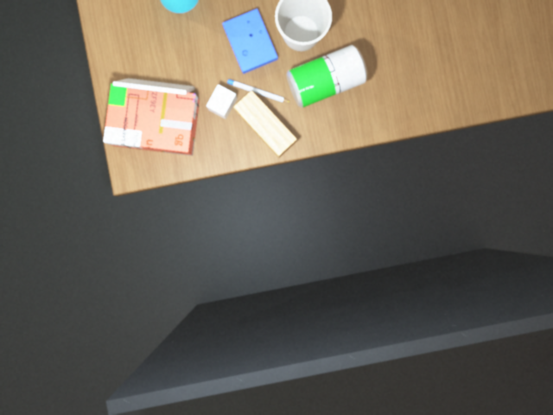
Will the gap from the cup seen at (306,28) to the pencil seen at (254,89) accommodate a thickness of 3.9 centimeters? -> Yes.
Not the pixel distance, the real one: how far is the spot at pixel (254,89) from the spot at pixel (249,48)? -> 6.9 centimeters.
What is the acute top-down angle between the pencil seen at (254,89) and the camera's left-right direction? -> 19 degrees.
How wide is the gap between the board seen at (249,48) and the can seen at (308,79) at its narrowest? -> 3.6 centimeters.
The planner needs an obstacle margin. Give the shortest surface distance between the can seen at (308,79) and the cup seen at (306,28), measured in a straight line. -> 2.3 centimeters.
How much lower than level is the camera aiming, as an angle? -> 89 degrees.
